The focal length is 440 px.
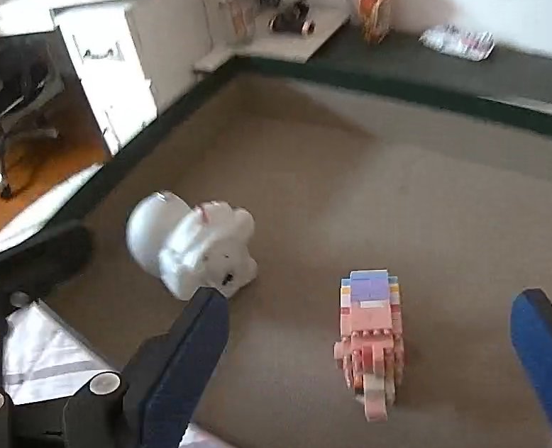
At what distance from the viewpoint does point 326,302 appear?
229 millimetres

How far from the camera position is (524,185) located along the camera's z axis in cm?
25.3

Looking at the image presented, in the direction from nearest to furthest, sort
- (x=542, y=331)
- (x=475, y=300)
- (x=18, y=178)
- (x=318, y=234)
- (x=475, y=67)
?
(x=542, y=331), (x=475, y=300), (x=318, y=234), (x=475, y=67), (x=18, y=178)

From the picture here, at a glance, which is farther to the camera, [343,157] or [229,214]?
[343,157]

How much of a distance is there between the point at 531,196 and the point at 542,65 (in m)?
0.910

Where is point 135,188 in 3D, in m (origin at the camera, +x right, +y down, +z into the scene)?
(-0.094, -0.022, 0.279)

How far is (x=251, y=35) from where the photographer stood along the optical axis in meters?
1.100

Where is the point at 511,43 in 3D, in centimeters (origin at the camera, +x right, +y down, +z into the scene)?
(63.1, -49.3, 99.3)

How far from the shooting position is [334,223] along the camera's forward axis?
0.868 ft

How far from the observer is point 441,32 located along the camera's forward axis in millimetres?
1043

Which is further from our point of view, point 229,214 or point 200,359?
point 229,214

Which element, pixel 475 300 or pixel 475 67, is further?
pixel 475 67

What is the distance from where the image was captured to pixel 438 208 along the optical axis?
0.842 ft

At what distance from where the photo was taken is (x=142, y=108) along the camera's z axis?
1.071m

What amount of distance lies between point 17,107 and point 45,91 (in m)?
0.340

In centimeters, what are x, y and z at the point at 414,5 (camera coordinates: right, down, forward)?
(36.6, -61.0, 106.4)

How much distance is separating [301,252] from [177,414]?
17.6 cm

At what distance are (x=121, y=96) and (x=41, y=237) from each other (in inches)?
41.90

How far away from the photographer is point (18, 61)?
152.8 cm

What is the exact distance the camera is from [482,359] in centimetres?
18.7

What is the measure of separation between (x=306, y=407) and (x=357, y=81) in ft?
0.692

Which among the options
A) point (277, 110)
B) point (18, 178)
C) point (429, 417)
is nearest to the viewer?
point (429, 417)

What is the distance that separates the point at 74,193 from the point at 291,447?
180mm
